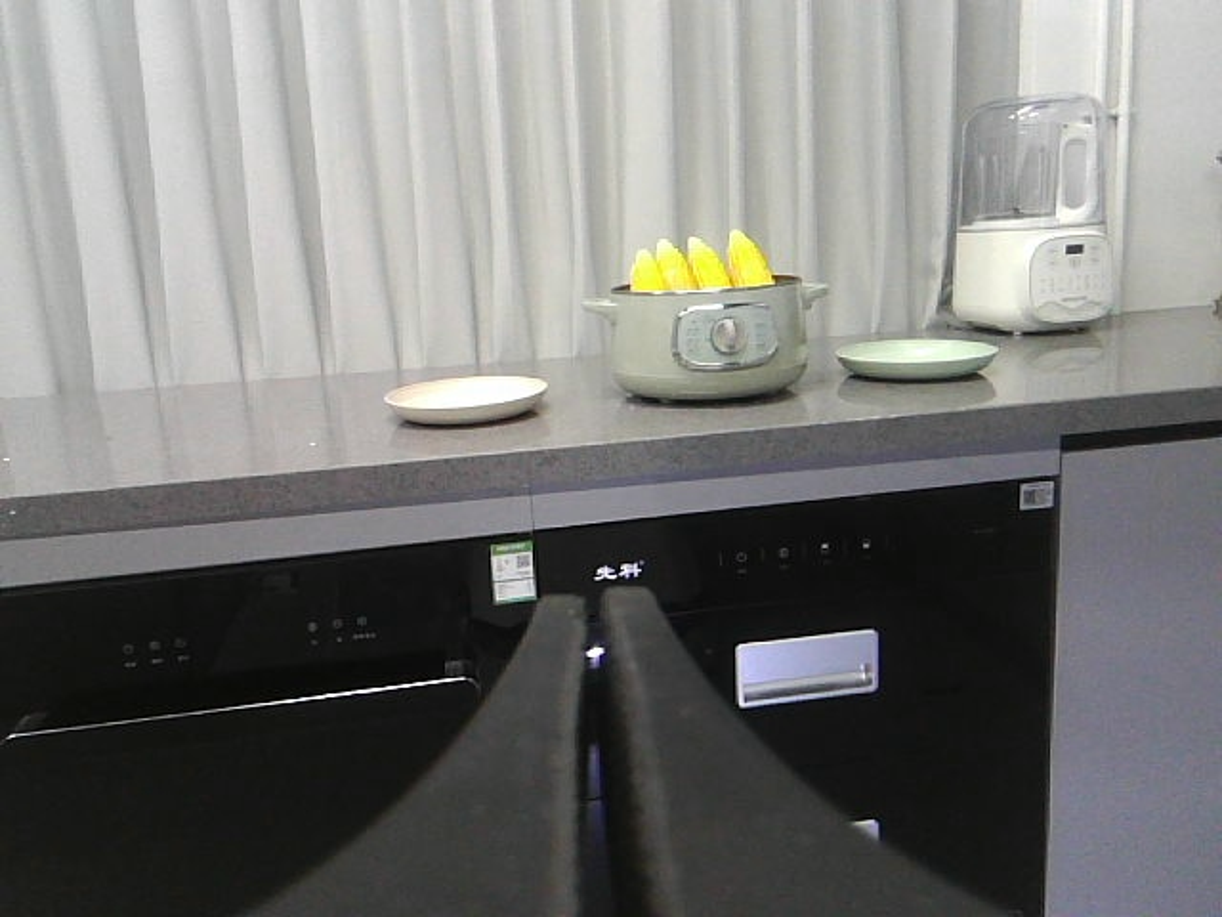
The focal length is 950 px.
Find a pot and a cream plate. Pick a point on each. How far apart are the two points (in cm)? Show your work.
Pot: pixel (732, 342), depth ≈ 109.6 cm
Cream plate: pixel (468, 400), depth ≈ 116.5 cm
Gap across the image ≈ 32.0 cm
Depth gap = 116.5 - 109.6 = 6.9 cm
Total distance = √(gap across the image² + depth gap²) = √(32.0² + 6.9²) = 32.7 cm
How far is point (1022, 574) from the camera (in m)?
1.06
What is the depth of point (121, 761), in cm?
94.7
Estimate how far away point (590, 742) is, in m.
0.08
